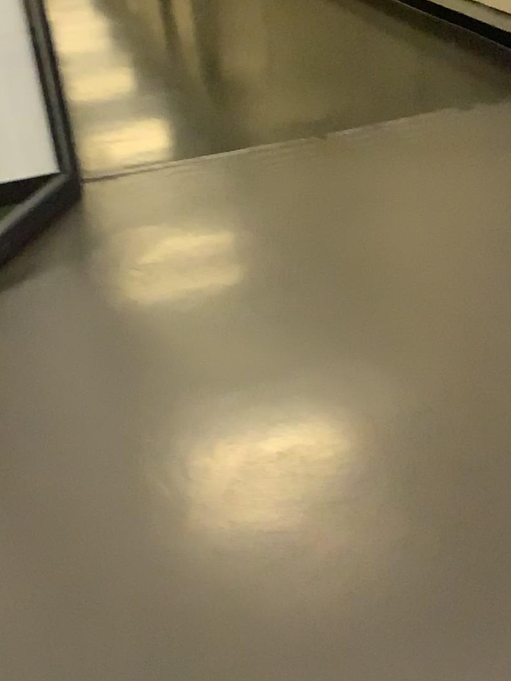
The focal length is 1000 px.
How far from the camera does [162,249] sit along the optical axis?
3.26 metres

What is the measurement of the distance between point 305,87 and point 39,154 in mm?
1260

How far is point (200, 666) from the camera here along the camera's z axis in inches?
68.1

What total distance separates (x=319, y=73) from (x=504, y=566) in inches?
116

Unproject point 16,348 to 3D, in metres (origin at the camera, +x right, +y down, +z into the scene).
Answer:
(-0.67, 0.02, 2.78)

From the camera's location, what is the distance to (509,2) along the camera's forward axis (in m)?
4.49

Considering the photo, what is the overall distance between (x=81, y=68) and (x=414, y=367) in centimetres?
302

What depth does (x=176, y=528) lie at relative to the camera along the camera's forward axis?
6.73 ft

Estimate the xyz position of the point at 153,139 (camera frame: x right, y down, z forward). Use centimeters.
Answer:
(-44, -86, 425)

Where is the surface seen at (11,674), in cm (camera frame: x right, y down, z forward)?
(-42, 57, 176)

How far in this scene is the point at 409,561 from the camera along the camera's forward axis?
6.23 feet

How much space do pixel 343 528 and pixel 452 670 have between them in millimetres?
397

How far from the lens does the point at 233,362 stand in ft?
8.50

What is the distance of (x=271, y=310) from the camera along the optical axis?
110 inches

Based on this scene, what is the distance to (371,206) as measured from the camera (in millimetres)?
3398

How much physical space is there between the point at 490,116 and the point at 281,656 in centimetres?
285

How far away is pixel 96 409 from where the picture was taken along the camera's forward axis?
8.08 feet
